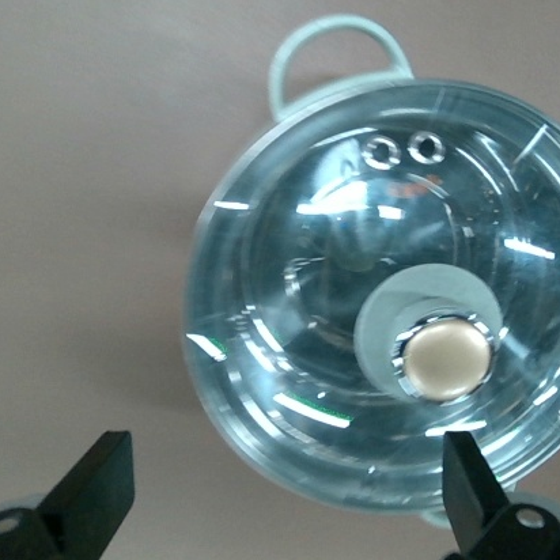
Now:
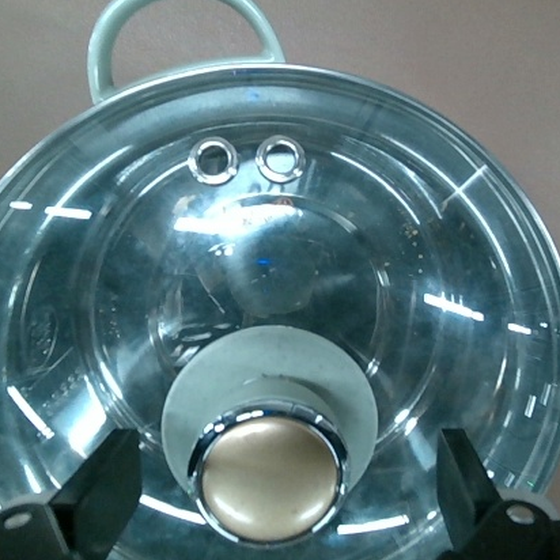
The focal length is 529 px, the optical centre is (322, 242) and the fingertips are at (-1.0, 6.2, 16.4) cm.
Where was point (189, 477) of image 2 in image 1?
[393, 364]
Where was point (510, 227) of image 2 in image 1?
out of view
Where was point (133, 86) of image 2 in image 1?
[315, 103]
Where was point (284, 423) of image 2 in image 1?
[455, 322]
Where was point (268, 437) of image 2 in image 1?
[447, 332]
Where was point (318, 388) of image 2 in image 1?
[464, 303]
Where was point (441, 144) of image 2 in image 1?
[530, 123]
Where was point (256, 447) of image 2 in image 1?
[440, 339]
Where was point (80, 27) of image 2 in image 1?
[208, 45]
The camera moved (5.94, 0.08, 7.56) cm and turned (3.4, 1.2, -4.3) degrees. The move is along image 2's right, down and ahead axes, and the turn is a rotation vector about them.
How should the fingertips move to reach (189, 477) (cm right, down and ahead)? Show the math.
In image 1: (393, 364)
Lens distortion: small
Without the rotation = (393, 364) rotated by (-3.4, -1.2, 4.3) degrees = (372, 402)
Shift in x = 372 - 189 = 183 px
Pixels from centre = 372 - 322 = 50 px
Depth = (focal length * move right - pixels from centre * move ahead) / shift = (529 * 5.94 - 50 * 7.56) / 183 = (3142.26 - 378) / 183 = 2764.26 / 183 = 15.1 cm
Right of the camera = (x - centre x) * depth / focal length = (189 - 322) * 15.1 / 529 = -3.8 cm
Down from the camera = (y - centre y) * depth / focal length = (477 - 242) * 15.1 / 529 = 6.7 cm
From the fingertips = (right, down, depth) - fingertips = (-3.8, 6.7, 15.1) - (-1.0, 6.2, 16.4) = (-2.8, 0.5, -1.3) cm
Would the fingertips close on that exact spot? maybe
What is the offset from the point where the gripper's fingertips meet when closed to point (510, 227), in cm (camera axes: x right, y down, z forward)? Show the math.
In image 1: out of view, so can't triangulate
Estimated depth ≈ 20.3 cm
Right of the camera = (x - centre x) * depth / focal length = (510 - 322) * 20.3 / 529 = 7.2 cm
Down from the camera = (y - centre y) * depth / focal length = (227 - 242) * 20.3 / 529 = -0.6 cm
From the fingertips = (right, down, depth) - fingertips = (7.2, -0.6, 20.3) - (-1.0, 6.2, 16.4) = (8.2, -6.8, 3.9) cm
Would the fingertips close on that exact spot? no
